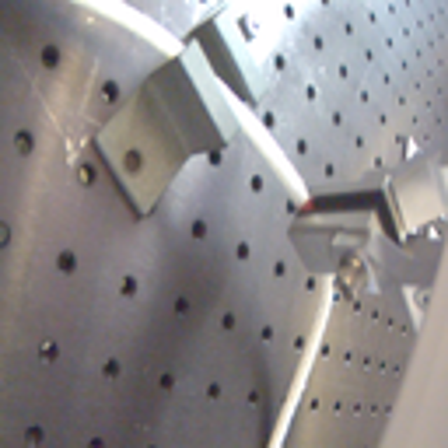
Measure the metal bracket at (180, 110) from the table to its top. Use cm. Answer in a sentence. Its top is 2.8 centimeters up.
